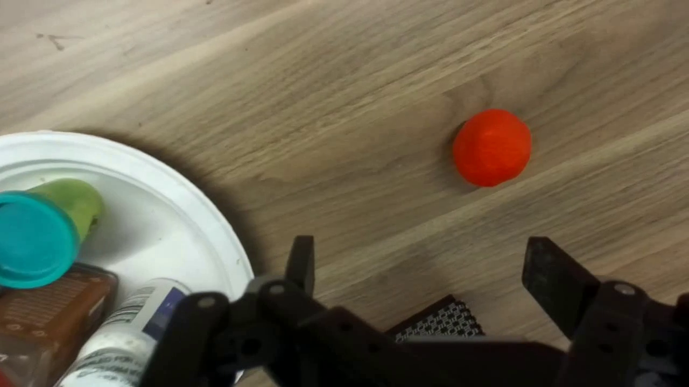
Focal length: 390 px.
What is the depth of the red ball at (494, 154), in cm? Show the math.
True span ≈ 4.1 cm
Edge pixels: (478, 113), (505, 180)
Span in pixels = √((505 - 478)² + (180 - 113)²) = 72 px
Depth = focal length × true span / span in pixels = 390 × 4.1 / 72 = 22.2 cm
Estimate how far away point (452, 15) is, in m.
0.232
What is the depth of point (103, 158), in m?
0.225
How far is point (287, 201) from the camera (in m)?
0.258
